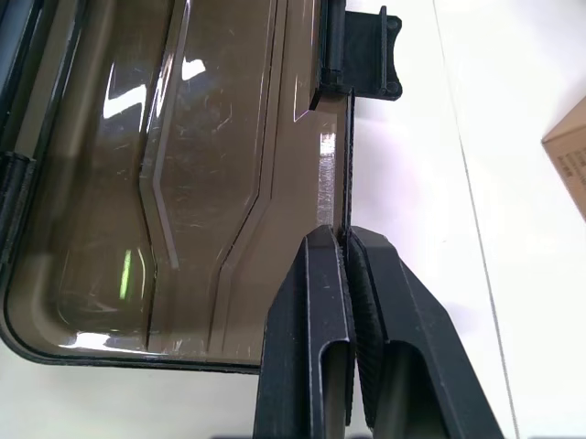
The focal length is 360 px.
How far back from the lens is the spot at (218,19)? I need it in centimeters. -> 14.2 cm
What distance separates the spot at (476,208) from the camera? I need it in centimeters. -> 22.6 cm
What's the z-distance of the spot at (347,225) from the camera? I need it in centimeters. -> 9.7 cm
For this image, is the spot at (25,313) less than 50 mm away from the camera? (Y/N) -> N
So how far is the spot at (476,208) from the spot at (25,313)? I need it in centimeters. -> 23.2 cm
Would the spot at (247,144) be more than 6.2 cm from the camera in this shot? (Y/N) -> Y
